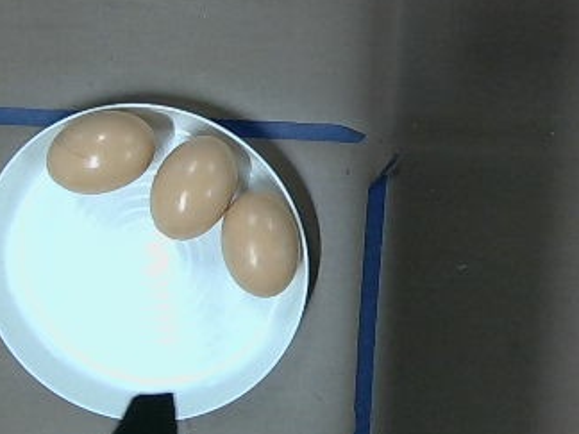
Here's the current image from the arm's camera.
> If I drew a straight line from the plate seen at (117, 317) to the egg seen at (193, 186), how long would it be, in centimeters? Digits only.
10.7
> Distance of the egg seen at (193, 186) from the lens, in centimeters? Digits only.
42.1
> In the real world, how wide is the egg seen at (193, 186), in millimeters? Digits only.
55
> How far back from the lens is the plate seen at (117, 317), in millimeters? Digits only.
473
